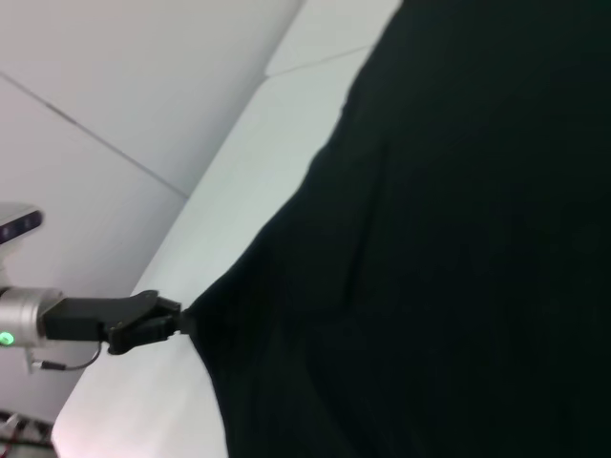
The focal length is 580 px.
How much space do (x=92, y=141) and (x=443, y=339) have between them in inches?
25.23

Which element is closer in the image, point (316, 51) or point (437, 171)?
point (437, 171)

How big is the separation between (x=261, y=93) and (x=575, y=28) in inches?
20.64

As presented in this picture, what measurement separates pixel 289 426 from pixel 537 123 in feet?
0.92

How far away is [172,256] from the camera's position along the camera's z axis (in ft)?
2.60

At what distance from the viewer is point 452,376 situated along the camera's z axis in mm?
346

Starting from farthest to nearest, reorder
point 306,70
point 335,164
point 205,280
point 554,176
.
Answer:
point 306,70
point 205,280
point 335,164
point 554,176

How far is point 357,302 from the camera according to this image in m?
0.44

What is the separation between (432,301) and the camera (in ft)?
1.28

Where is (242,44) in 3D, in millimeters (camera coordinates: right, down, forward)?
(-108, -294, 913)

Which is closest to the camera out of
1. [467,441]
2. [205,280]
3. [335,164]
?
[467,441]

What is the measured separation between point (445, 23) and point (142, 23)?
462 millimetres

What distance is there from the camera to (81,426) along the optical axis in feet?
2.37

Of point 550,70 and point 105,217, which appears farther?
point 105,217

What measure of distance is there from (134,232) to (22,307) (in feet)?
1.23

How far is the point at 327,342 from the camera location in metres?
0.45

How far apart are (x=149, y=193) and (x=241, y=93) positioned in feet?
0.71

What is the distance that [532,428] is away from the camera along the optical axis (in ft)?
0.97

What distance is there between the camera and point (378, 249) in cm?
46.1

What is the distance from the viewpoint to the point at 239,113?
0.94 meters

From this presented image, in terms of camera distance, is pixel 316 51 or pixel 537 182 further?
pixel 316 51

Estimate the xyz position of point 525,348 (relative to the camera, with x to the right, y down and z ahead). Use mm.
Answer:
(118, 65, 321)

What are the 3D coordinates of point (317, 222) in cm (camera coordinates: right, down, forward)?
(0.6, -0.8, 54.7)
